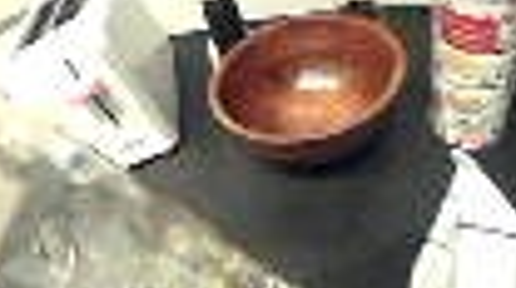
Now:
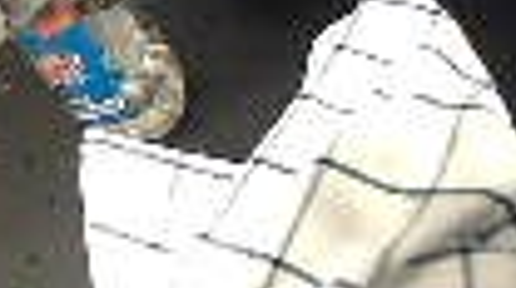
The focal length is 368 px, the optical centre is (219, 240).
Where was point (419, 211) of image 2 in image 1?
out of view
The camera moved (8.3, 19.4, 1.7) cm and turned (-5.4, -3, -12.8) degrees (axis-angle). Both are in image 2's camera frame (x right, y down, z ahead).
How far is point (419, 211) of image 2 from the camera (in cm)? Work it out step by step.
In image 1: out of view, so can't triangulate
Depth by eye ≈ 14.5 cm
